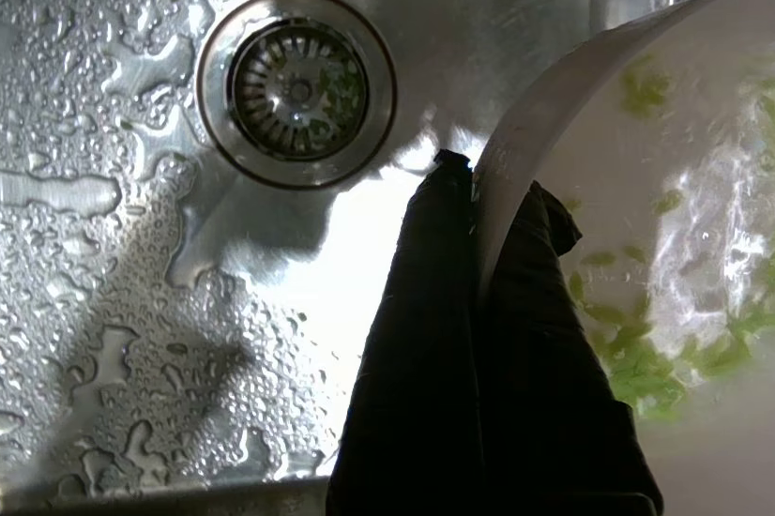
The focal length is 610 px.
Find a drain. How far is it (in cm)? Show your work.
Position in the image: (297, 88)
Opposite edges: (199, 89), (393, 89)
Span in the image = 393 - 199 = 194 px
Real span ≈ 11.9 cm
Depth = focal length × real span / span in the image = 610 × 11.9 / 194 = 37.4 cm
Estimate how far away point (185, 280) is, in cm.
40.6
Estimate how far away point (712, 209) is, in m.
0.169
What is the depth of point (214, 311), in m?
0.415
